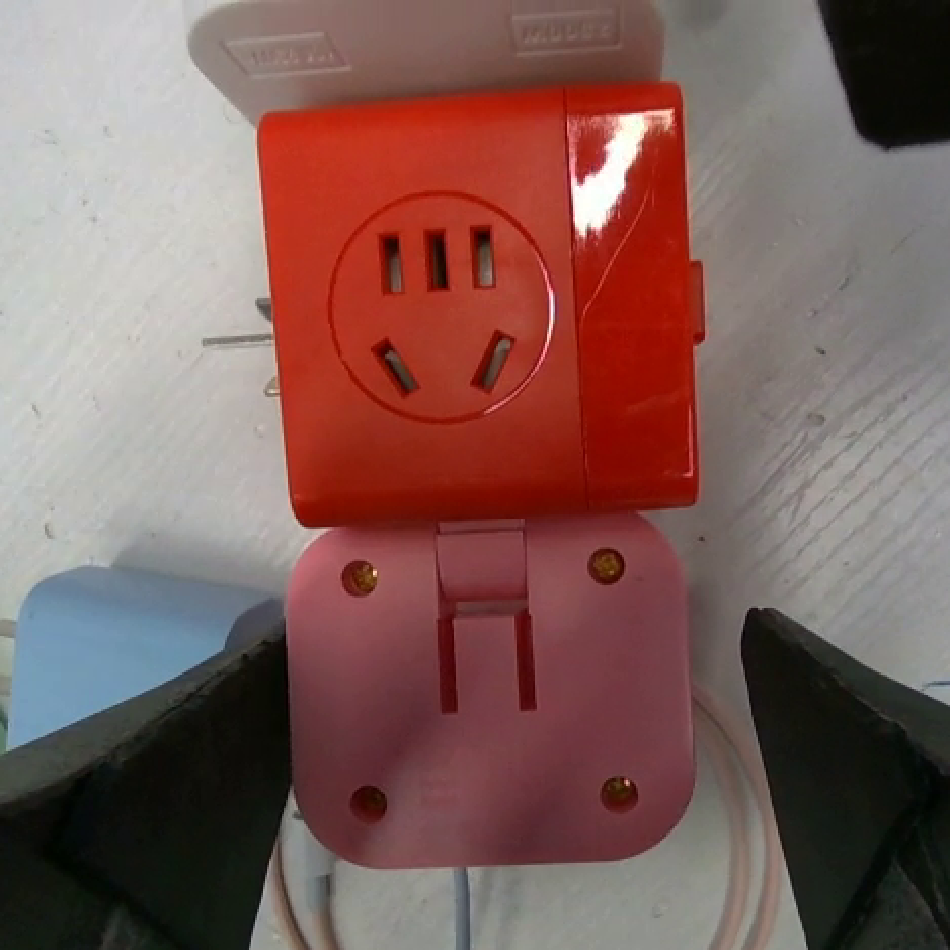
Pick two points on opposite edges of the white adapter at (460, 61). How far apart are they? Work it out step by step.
Physical size ~ 6.3 cm
Edges: (195, 61), (661, 61)
Size in the image = 661 - 195 = 466 px
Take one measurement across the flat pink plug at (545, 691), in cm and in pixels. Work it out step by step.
Physical size ~ 6.3 cm
Edges: (291, 704), (689, 684)
Size in the image = sqrt((689 - 291)**2 + (704 - 684)**2) = 399 px
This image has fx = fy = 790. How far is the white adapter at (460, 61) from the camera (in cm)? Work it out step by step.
Distance = focal length * physical size / size in the image = 790 * 6.3 / 466 = 10.7 cm
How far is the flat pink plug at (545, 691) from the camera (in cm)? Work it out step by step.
Distance = focal length * physical size / size in the image = 790 * 6.3 / 399 = 12.5 cm
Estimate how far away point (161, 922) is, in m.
0.090
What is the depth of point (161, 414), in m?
0.171
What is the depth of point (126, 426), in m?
0.172
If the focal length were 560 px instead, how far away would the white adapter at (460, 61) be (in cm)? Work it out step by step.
Distance = focal length * physical size / size in the image = 560 * 6.3 / 466 = 7.6 cm
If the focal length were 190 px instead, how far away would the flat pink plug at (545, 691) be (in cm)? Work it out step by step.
Distance = focal length * physical size / size in the image = 190 * 6.3 / 399 = 3.0 cm
